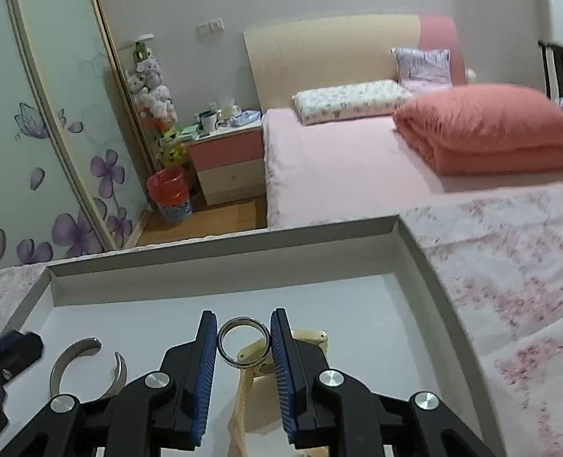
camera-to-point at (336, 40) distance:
1.72m
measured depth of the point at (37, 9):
0.92m
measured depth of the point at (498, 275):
0.20m
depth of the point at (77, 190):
1.32m
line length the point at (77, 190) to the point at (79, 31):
1.02m
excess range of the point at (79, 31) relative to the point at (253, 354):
1.17m
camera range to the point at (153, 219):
2.00m
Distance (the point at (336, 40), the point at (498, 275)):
1.96m
